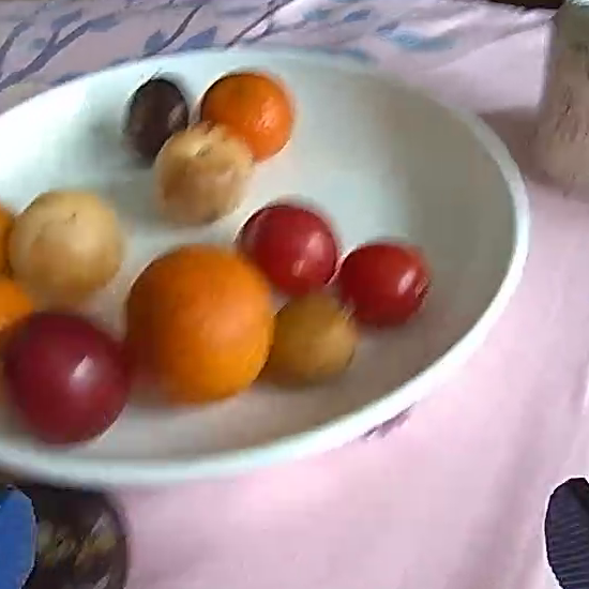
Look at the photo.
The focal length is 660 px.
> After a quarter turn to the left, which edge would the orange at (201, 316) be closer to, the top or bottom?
Bottom
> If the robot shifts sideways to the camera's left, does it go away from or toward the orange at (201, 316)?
Toward
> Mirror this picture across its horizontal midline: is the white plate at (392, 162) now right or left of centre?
Right
